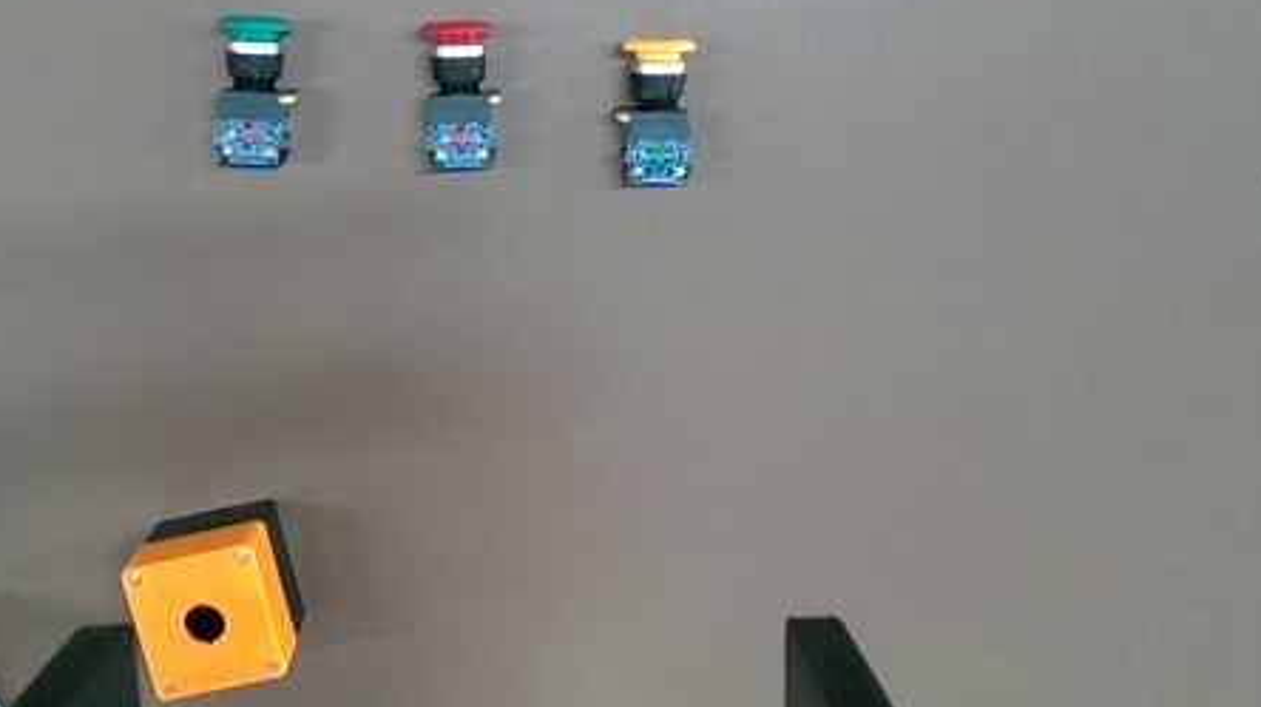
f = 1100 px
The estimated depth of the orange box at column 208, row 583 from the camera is 576 millimeters.
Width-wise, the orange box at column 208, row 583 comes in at 86 millimeters.
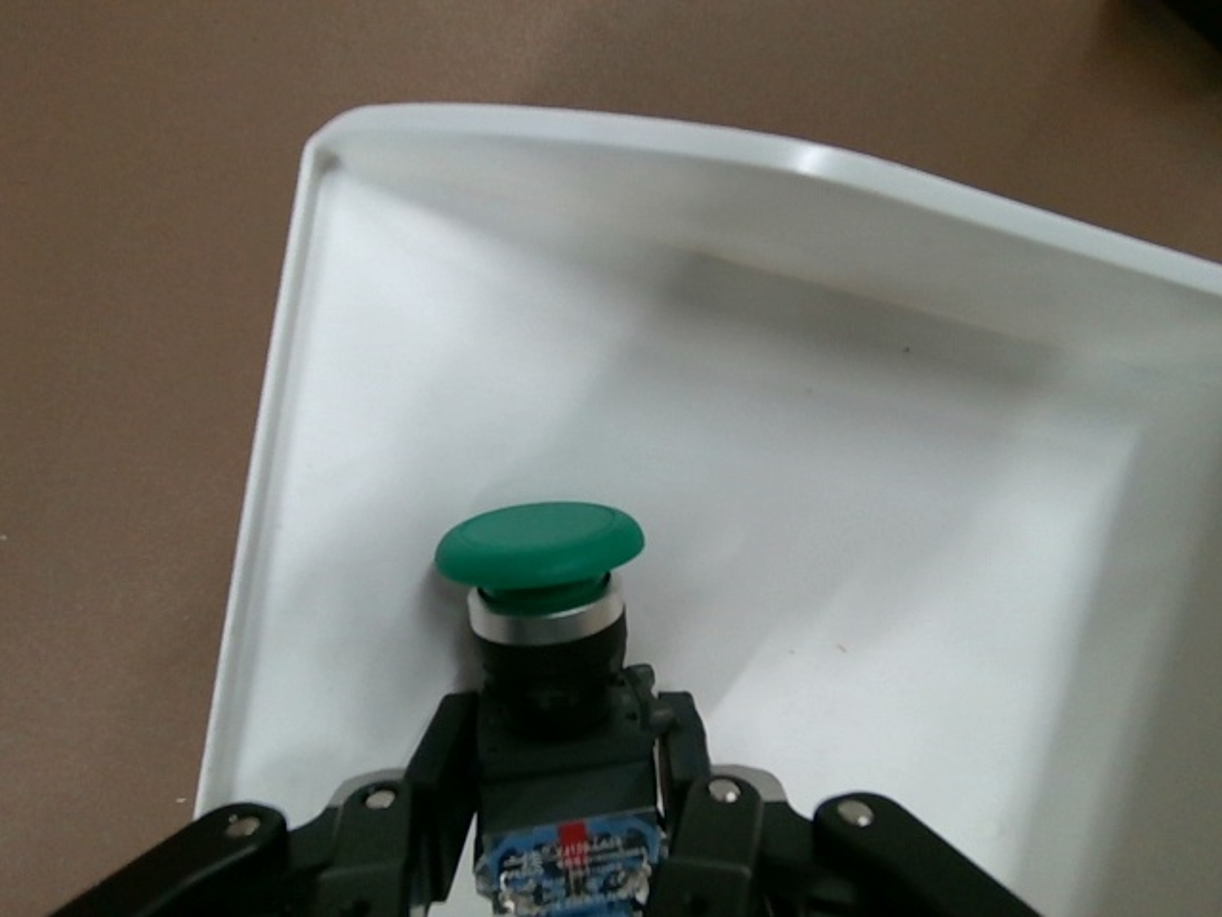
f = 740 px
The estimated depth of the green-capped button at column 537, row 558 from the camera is 140 millimeters.
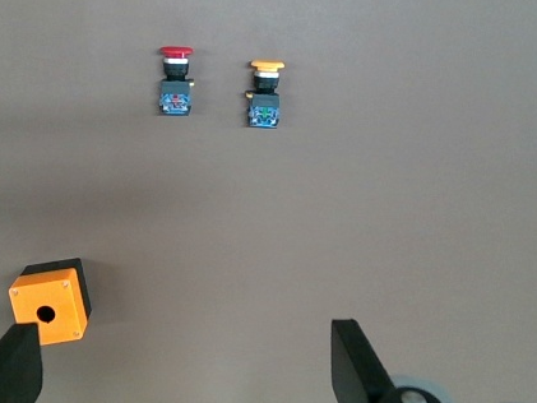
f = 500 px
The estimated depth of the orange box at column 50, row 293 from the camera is 568 millimeters.
